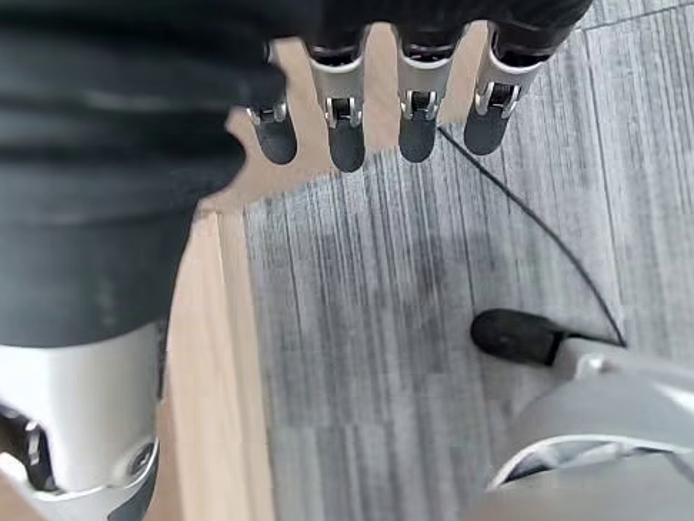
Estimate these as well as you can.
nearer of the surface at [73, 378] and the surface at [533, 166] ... the surface at [73, 378]
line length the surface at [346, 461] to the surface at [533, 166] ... 49.1 centimetres
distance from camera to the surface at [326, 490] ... 67.9 centimetres
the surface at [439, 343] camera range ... 64.0 centimetres
